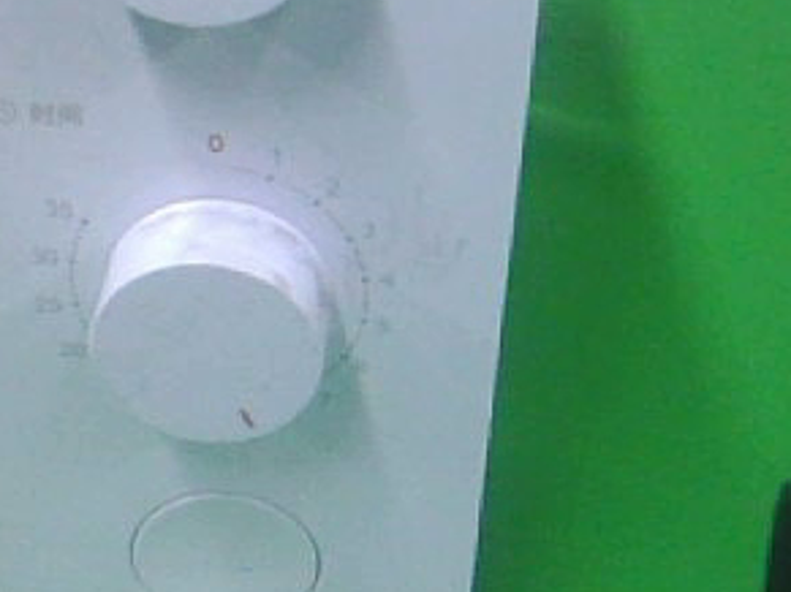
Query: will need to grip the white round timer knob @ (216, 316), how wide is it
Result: Something like 3.6 centimeters.
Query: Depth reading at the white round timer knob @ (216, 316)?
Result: Maybe 20.4 centimeters.
